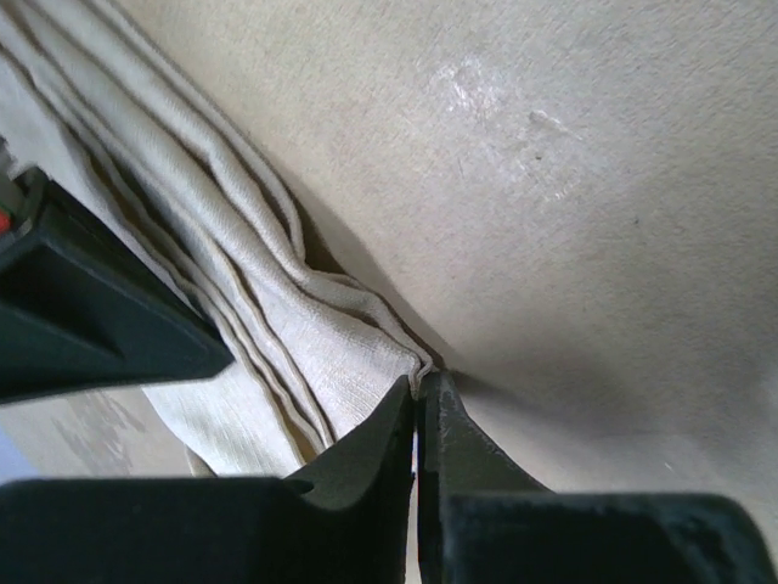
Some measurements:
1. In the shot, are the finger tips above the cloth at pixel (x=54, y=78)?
no
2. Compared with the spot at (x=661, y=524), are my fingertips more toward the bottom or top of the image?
top
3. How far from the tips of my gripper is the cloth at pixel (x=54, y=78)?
6.8 inches
